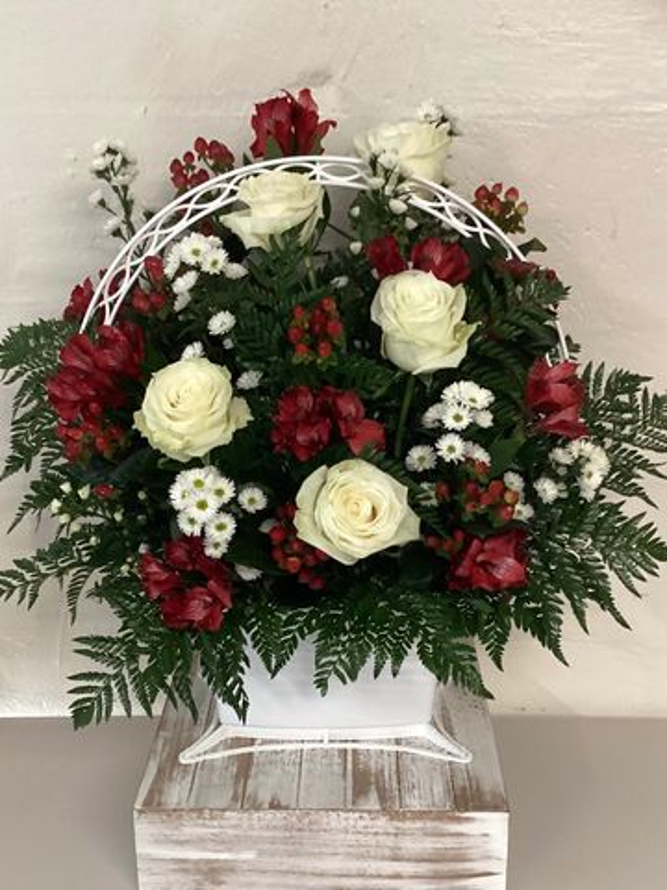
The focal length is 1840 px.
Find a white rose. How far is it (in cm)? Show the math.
Position in the image: (354, 510)
Opposite edges: (297, 503), (417, 520)
Size in pixels = √((417 - 297)² + (520 - 503)²) = 121 px
Actual size ≈ 7.7 cm
Distance from the camera = focal length · actual size / size in pixels = 1840 · 7.7 / 121 = 117.1 cm
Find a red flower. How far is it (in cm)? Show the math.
Position in the image: (321, 421)
Opposite edges: (275, 419), (382, 427)
Size in pixels = √((382 - 275)² + (427 - 419)²) = 107 px
Actual size ≈ 6.9 cm
Distance from the camera = focal length · actual size / size in pixels = 1840 · 6.9 / 107 = 118.7 cm
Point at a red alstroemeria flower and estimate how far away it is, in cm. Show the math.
Position in the image: (419, 258)
Opposite edges: (365, 251), (469, 266)
Size in pixels = √((469 - 365)² + (266 - 251)²) = 105 px
Actual size ≈ 7.0 cm
Distance from the camera = focal length · actual size / size in pixels = 1840 · 7.0 / 105 = 122.7 cm
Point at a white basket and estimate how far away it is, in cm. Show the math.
Position in the image: (293, 685)
Opposite edges: (271, 162), (338, 746)
Size in pixels = √((338 - 271)² + (746 - 162)²) = 588 px
Actual size ≈ 41.7 cm
Distance from the camera = focal length · actual size / size in pixels = 1840 · 41.7 / 588 = 130.5 cm
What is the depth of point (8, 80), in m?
1.429
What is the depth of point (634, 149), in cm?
142.7
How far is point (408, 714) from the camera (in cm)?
131.4
